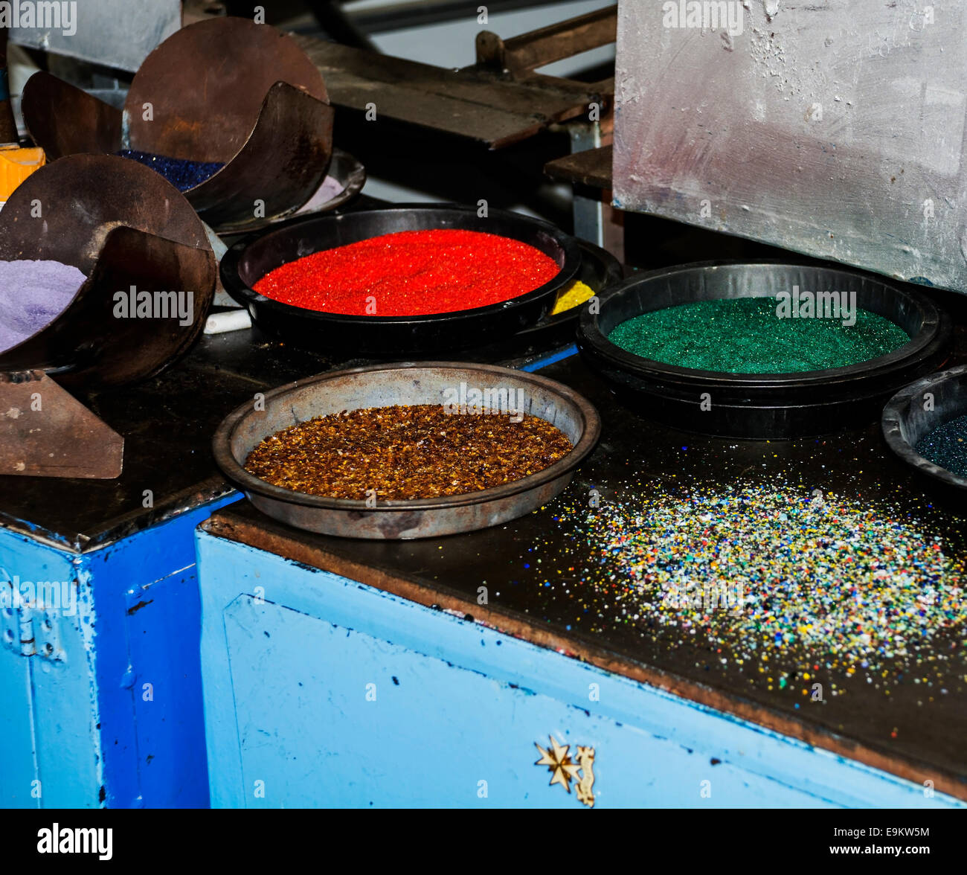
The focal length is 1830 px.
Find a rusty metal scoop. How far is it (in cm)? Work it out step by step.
Location: (207, 119)
Edge pixels: (21, 102), (332, 131)
Span in the image = √((332 - 21)² + (131 - 102)²) = 312 px
Real span ≈ 26.5 cm
Depth = focal length × real span / span in the image = 1830 × 26.5 / 312 = 155.4 cm
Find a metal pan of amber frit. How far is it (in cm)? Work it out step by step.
Location: (408, 449)
Edge pixels: (216, 458), (599, 432)
Span in the image = √((599 - 216)² + (458 - 432)²) = 384 px
Real span ≈ 23.4 cm
Depth = focal length × real span / span in the image = 1830 × 23.4 / 384 = 111.5 cm
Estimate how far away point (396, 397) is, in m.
1.188
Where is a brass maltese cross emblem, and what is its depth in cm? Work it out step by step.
Location: (570, 768)
Edge pixels: (535, 742), (593, 803)
Span in the image = √((593 - 535)² + (803 - 742)²) = 84 px
Real span ≈ 4.5 cm
Depth = focal length × real span / span in the image = 1830 × 4.5 / 84 = 98.0 cm
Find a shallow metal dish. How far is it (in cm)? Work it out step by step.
Location: (403, 393)
Edge pixels: (215, 457), (598, 437)
Span in the image = √((598 - 215)² + (457 - 437)²) = 384 px
Real span ≈ 23.1 cm
Depth = focal length × real span / span in the image = 1830 × 23.1 / 384 = 110.1 cm
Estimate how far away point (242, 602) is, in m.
1.094
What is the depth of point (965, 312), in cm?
129.8
